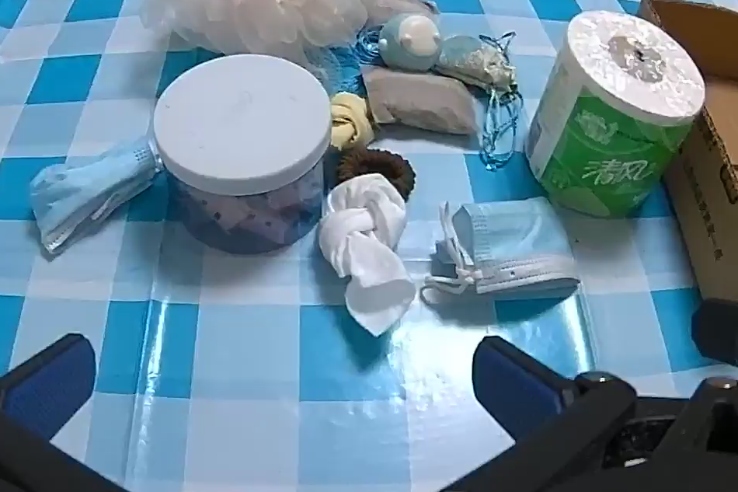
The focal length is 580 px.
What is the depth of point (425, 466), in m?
0.263
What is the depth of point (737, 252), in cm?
26.5
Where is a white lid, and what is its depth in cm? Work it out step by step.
Location: (237, 124)
Endpoints: (153, 125), (330, 125)
Apparent size = 330 - 153 = 177 px
True size: about 9.7 cm
Depth = focal length * true size / apparent size = 580 * 9.7 / 177 = 31.8 cm
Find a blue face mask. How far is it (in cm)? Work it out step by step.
Location: (78, 194)
Endpoints: (72, 160), (109, 214)
Apparent size = sqrt((109 - 72)^2 + (214 - 160)^2) = 65 px
True size: about 4.1 cm
Depth = focal length * true size / apparent size = 580 * 4.1 / 65 = 36.6 cm
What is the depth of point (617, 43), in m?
0.306
